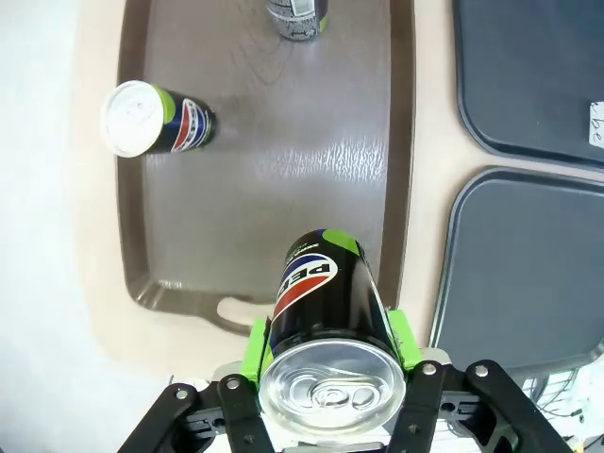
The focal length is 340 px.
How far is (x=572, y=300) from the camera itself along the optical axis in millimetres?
355

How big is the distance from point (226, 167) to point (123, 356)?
0.29 m

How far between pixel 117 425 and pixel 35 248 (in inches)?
12.07

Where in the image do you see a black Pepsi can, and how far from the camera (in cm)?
[326,316], 11.4 cm

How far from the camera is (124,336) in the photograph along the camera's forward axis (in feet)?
1.26

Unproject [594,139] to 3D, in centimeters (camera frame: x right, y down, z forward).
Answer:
(34.0, -12.5, 29.0)

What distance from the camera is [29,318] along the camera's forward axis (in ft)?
1.28

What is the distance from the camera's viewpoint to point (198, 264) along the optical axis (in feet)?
1.15

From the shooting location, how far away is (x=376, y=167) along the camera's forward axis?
0.32 metres

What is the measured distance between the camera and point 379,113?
0.30 m

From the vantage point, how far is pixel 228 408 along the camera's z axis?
9.2 cm

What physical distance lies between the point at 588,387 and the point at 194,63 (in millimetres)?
973

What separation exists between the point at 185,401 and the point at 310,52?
0.30 metres

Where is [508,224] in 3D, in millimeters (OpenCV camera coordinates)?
(217, -22, 328)

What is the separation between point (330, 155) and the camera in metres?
0.31

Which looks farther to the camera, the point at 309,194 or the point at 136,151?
the point at 309,194

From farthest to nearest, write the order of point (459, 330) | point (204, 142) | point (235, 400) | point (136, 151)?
point (459, 330), point (204, 142), point (136, 151), point (235, 400)
